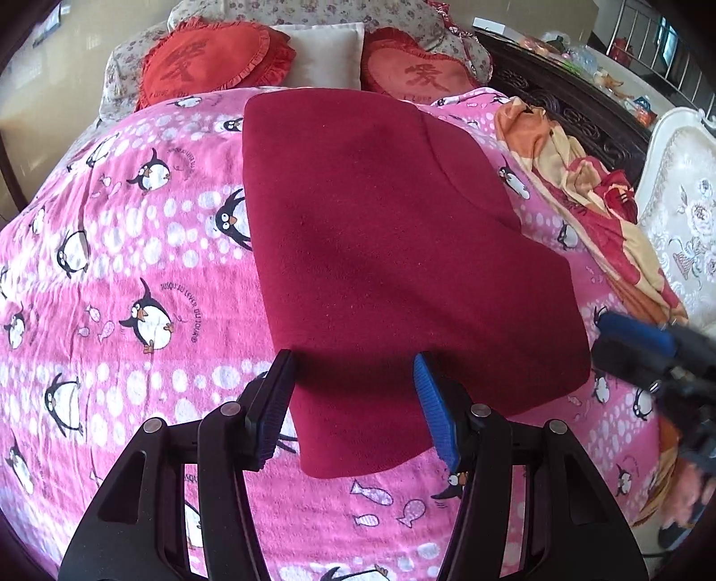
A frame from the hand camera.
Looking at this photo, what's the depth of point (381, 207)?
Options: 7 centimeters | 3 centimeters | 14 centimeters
14 centimeters
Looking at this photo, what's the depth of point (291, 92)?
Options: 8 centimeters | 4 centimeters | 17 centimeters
17 centimeters
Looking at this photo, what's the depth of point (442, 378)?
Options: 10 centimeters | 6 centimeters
10 centimeters
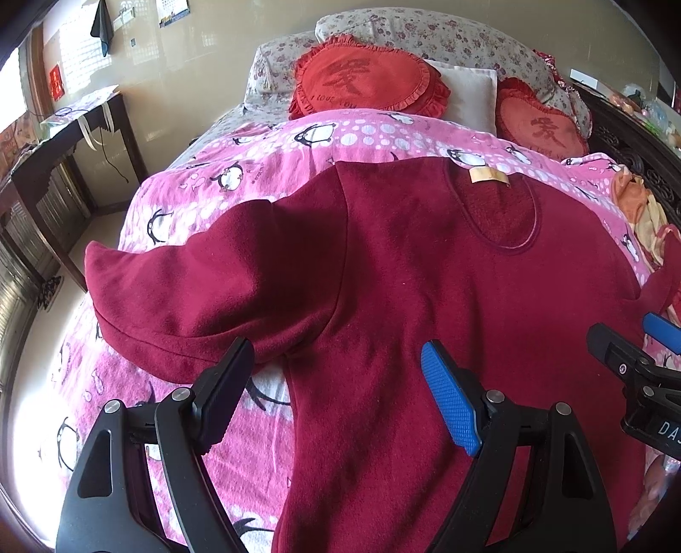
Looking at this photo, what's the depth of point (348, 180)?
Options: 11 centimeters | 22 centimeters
22 centimeters
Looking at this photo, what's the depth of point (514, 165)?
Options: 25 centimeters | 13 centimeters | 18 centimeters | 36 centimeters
25 centimeters
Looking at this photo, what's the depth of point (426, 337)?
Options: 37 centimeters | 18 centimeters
18 centimeters
